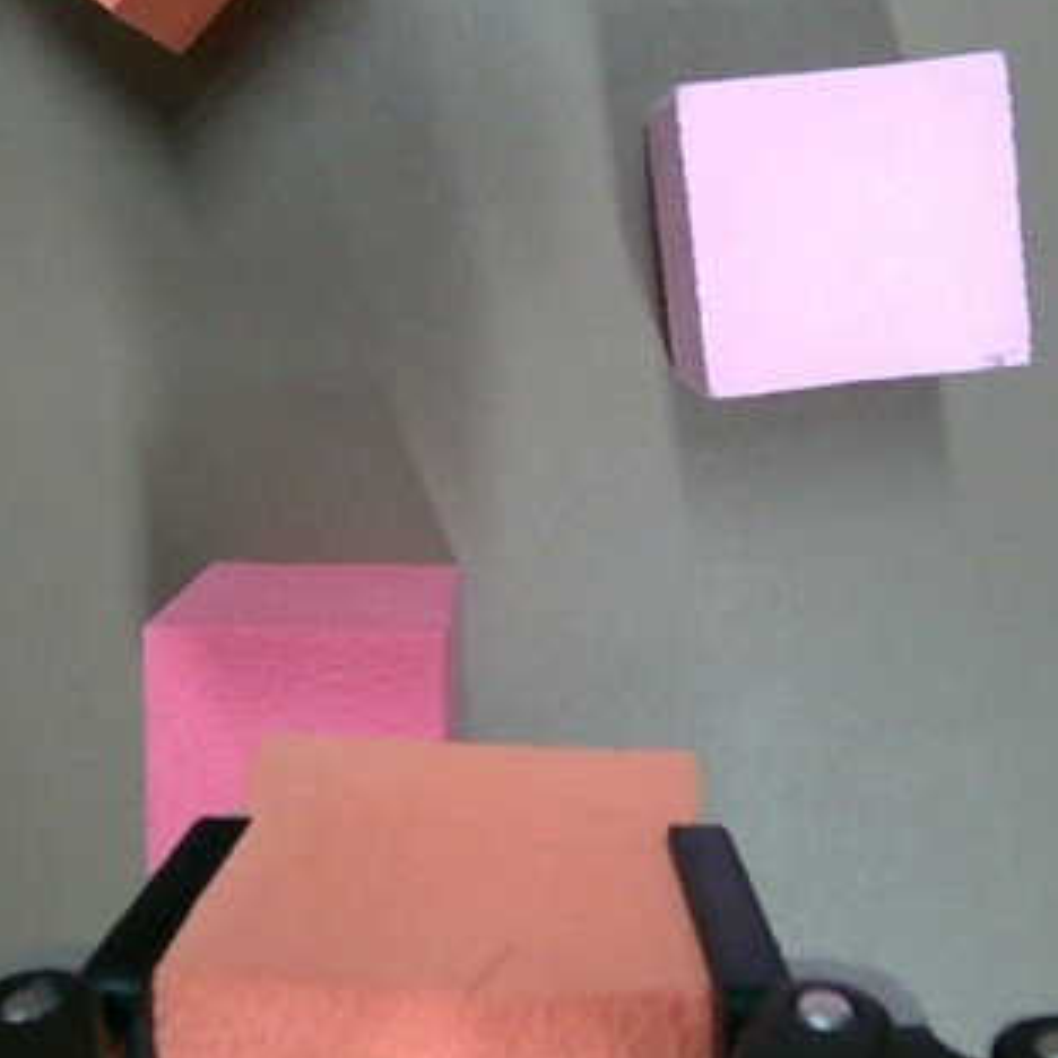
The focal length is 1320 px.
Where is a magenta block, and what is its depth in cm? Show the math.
Position in the image: (839, 208)
Edges: (825, 73), (856, 380)
Apparent size = √((856 - 825)² + (380 - 73)²) = 309 px
Actual size ≈ 5.8 cm
Depth = focal length × actual size / apparent size = 1320 × 5.8 / 309 = 24.8 cm
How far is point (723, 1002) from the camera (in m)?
0.12
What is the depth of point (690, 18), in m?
0.30
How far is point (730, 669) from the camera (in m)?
0.32
